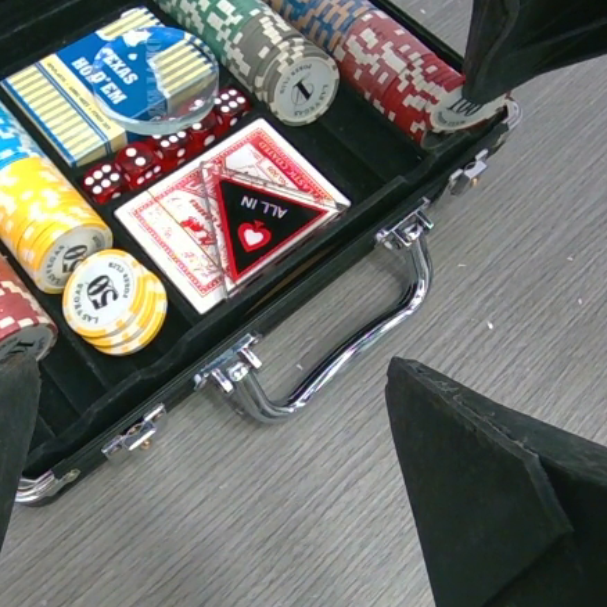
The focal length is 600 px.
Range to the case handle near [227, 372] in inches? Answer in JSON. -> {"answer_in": 9.4}
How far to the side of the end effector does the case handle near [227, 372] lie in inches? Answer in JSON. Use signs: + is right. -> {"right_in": 0.2}
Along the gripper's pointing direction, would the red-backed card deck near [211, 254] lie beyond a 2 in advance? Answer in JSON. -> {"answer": true}
